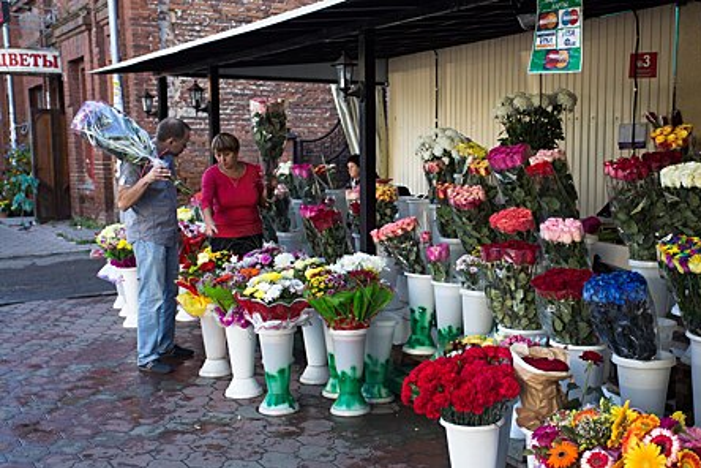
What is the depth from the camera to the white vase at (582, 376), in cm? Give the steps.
Edges: (580, 345), (580, 405)
Actual span parallel to the image plane: about 28.0 cm
Span in pixels = 405 - 345 = 60 px
Focal length: about 820 px
Distance = focal length * actual span / span in pixels = 820 * 28.0 / 60 = 382.7 cm
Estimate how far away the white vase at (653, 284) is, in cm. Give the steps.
Edges: (631, 259), (664, 317)
Actual span parallel to the image plane: about 35.6 cm
Span in pixels = sqrt((664 - 631)^2 + (317 - 259)^2) = 67 px
Distance = focal length * actual span / span in pixels = 820 * 35.6 / 67 = 435.7 cm
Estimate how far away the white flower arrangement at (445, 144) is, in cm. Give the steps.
Edges: (415, 146), (468, 140)
Actual span parallel to the image plane: about 38.9 cm
Span in pixels = sqrt((468 - 415)^2 + (146 - 140)^2) = 53 px
Distance = focal length * actual span / span in pixels = 820 * 38.9 / 53 = 601.8 cm
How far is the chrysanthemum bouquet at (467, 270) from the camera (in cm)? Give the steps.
Edges: (470, 254), (470, 290)
Actual span parallel to the image plane: about 20.9 cm
Span in pixels = 290 - 254 = 36 px
Distance = focal length * actual span / span in pixels = 820 * 20.9 / 36 = 476.1 cm
